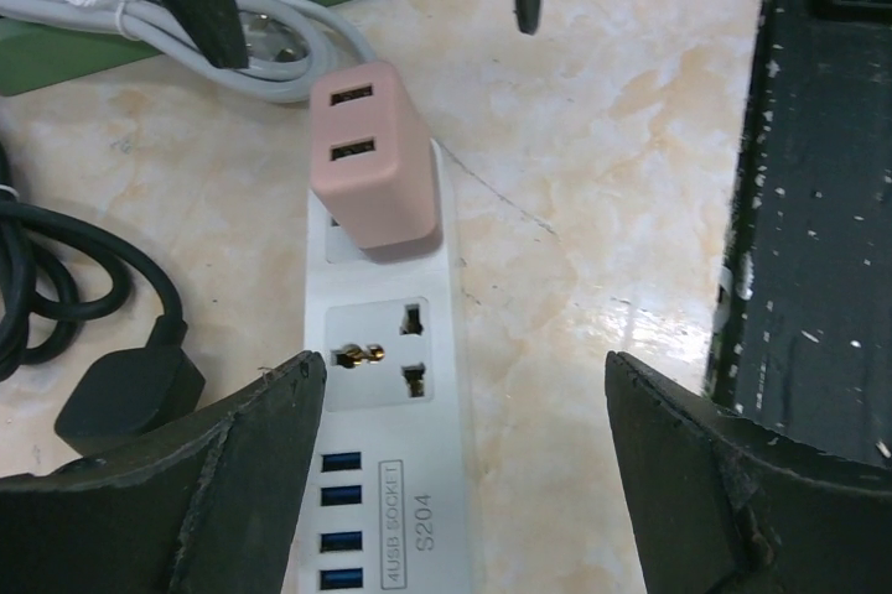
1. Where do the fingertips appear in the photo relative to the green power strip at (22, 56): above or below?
The fingertips appear below the green power strip at (22, 56) in the photo.
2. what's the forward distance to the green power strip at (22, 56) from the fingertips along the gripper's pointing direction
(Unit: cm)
It's 16.8 centimetres.
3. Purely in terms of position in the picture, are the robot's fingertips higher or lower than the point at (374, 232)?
In the picture, the robot's fingertips appear lower than the point at (374, 232).
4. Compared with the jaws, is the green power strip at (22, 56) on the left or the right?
Left.
